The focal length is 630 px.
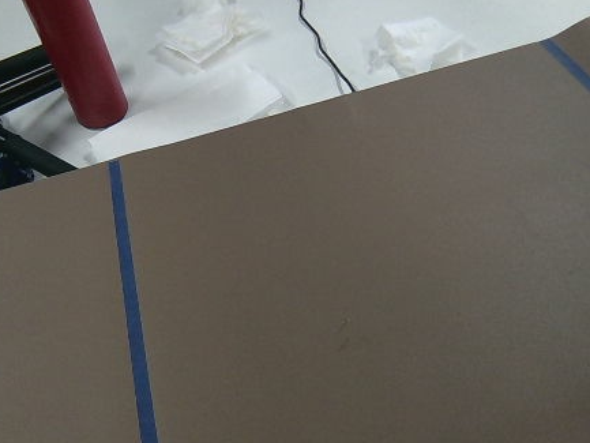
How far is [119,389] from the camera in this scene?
1.302 ft

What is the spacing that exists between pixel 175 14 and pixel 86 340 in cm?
61.1

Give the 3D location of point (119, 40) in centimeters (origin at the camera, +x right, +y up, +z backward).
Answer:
(-24.4, 25.1, -88.0)

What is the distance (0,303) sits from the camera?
1.493ft

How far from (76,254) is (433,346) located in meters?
0.272

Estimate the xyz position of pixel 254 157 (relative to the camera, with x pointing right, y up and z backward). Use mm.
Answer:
(-34, 53, -529)

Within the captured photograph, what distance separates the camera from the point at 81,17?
65.2 centimetres

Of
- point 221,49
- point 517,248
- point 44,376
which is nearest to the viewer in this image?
point 44,376

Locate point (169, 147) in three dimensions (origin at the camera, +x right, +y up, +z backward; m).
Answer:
(-0.109, 0.064, -0.549)

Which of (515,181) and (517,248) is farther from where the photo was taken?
(515,181)

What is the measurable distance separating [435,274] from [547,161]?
0.450ft

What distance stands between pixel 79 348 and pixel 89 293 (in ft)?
0.150

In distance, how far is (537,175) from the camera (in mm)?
480

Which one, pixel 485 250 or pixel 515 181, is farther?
pixel 515 181

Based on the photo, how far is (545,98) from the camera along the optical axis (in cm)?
53.4

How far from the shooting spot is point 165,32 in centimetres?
84.2

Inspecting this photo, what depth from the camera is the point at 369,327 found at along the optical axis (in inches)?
16.05

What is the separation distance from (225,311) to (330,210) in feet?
0.374

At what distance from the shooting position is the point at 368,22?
834mm

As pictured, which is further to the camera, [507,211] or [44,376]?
[507,211]

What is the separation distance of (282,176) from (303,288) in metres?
0.113

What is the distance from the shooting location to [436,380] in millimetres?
378

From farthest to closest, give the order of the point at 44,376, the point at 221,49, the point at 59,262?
the point at 221,49, the point at 59,262, the point at 44,376
